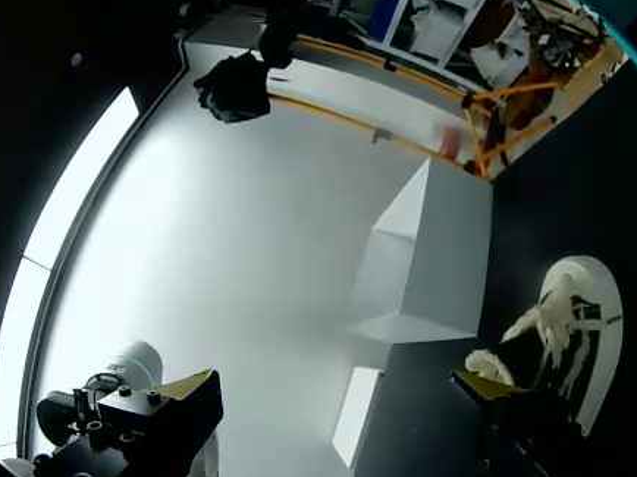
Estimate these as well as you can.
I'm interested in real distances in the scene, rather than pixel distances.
> Kindly provide the distance between the point at (x=421, y=124) and the point at (x=383, y=175). A rough figure will do.
0.6m.
> I'd like the distance from the camera to the point at (x=338, y=46). A rough figure will do.
1.8m.
> Check: the point at (x=245, y=212) nearer than 0.8m to camera?
Nope.
> By what amount is the point at (x=162, y=81) deeper than the point at (x=231, y=283)? A rough figure will do.
0.4m.
> Guess how far the point at (x=216, y=143) is from the lens. A rough figure will do.
2.0m.
> Is the point at (x=383, y=175) less than 0.9m away from where the picture was taken?
Nope.
